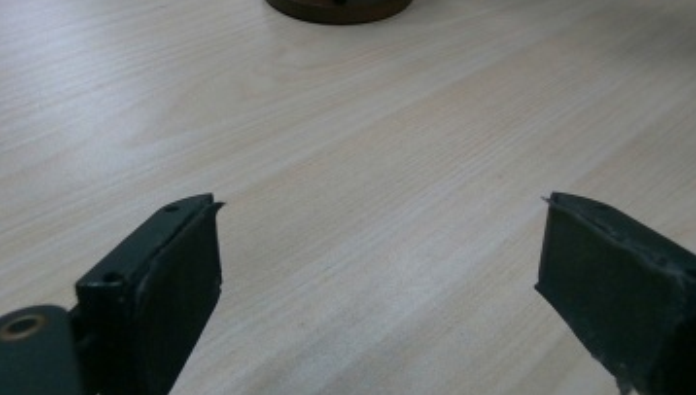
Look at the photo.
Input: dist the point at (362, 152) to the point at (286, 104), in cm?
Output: Around 4.9cm.
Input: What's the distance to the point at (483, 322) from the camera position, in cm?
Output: Around 13.7cm.
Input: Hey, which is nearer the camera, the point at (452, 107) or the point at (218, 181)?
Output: The point at (218, 181).
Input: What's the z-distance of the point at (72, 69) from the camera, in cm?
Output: Around 21.7cm.
